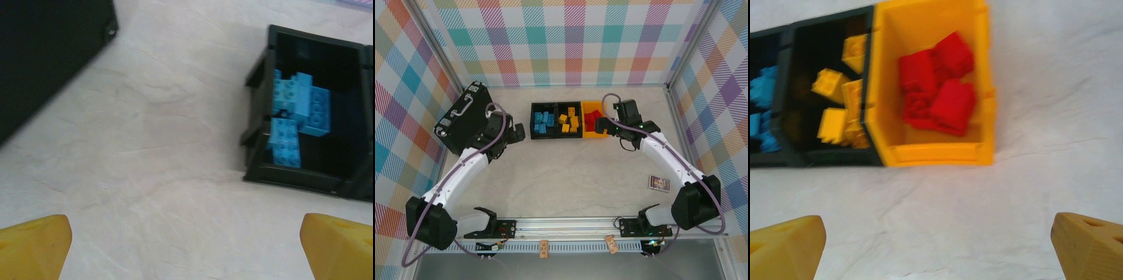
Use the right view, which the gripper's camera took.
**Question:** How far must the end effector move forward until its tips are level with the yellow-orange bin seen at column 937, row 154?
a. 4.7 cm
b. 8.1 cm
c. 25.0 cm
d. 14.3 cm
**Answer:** d.

